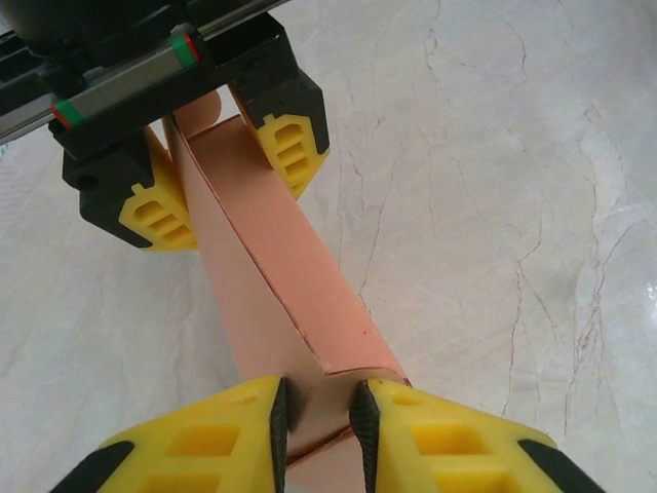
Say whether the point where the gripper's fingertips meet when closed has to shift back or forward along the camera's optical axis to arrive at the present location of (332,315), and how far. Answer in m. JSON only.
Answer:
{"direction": "forward", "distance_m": 0.018}

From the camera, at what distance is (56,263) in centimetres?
34.8

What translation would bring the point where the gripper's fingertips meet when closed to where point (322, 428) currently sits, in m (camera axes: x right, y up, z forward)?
(-0.001, -0.010, 0.008)

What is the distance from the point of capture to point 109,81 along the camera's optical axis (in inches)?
4.10

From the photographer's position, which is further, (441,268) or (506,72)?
(506,72)

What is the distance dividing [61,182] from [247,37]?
15.78 inches

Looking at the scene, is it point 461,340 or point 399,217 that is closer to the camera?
point 461,340

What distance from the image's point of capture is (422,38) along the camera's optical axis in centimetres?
34.4

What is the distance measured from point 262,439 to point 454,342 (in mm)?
156

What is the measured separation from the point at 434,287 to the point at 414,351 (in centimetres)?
3.8

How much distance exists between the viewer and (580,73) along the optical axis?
26.6cm

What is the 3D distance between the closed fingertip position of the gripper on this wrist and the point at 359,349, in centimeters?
1.6

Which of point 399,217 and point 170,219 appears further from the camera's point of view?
point 399,217

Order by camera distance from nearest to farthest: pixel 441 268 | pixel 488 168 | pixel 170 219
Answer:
pixel 170 219 → pixel 441 268 → pixel 488 168

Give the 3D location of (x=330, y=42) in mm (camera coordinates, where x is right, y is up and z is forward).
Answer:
(7, 200, 390)

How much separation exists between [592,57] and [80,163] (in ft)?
1.027

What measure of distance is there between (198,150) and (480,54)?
25.1 centimetres

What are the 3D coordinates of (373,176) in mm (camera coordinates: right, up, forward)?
(35, 49, 279)

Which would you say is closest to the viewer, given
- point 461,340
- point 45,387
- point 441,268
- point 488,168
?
point 461,340

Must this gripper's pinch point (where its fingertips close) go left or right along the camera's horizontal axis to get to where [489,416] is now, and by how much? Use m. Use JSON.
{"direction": "right", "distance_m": 0.029}

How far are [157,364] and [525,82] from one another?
31.1cm

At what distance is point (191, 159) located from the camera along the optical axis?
5.57 inches

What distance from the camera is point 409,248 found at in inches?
9.39

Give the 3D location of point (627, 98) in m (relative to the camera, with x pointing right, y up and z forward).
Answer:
(0.186, 0.091, 0.243)

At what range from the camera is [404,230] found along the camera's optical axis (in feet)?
0.807

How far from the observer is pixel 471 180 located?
25.0 cm

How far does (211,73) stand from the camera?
0.112 m
